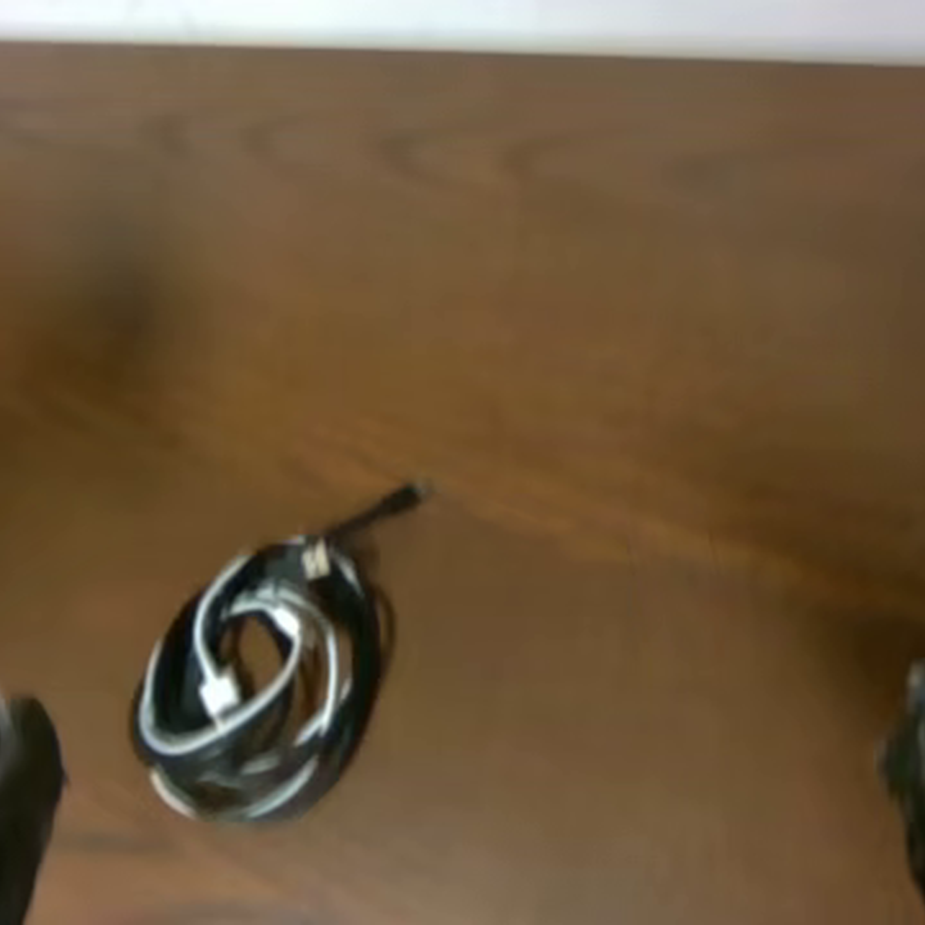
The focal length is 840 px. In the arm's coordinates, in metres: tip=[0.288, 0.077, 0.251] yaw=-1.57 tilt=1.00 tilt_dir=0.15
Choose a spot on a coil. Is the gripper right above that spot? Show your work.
Coil: at (268, 692)
Where the gripper would land: (616, 912)
Error right in the picture ≈ -0.140 m
Error up in the picture ≈ 0.084 m
Picture right, in the arm's axes = (cos(yaw), sin(yaw)) = (cos(-1.57), sin(-1.57)) = (0.001, -1.000)
Picture up, in the arm's axes = (-sin(yaw), cos(yaw)) = (1.000, 0.001)
Move = error right * picture right + error up * picture up = -0.140 * (0.001, -1.000) + 0.084 * (1.000, 0.001) = (0.084, 0.140) m
Goal = tip + move = (0.288, 0.077) + (0.084, 0.140) = (0.372, 0.217) m
Distance to move = sqrt(0.084^2 + 0.140^2) = 0.163 m
Lined up (within 0.02 m)? 0.163 >= 0.02, so no
